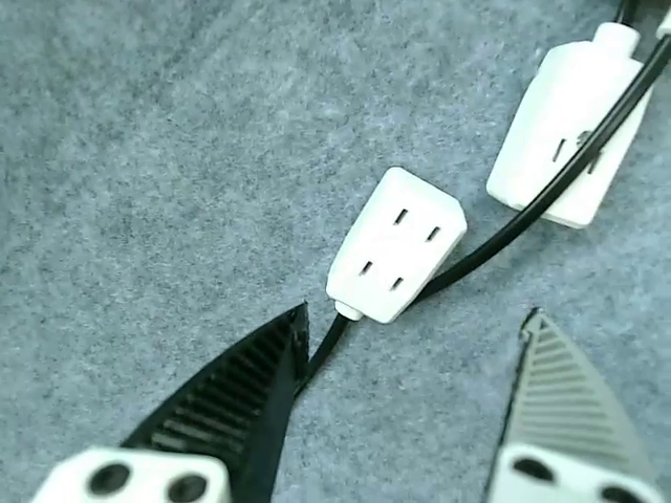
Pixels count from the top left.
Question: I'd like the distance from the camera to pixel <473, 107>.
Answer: I'd say 15.1cm.

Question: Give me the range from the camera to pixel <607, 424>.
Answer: I'd say 8.4cm.

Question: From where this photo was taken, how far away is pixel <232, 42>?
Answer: It's 14.7cm away.

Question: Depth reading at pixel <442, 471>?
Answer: It's about 21.5cm away.

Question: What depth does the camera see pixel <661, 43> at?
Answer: Somewhere near 12.5cm.

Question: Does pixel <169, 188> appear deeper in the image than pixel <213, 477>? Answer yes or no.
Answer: Yes

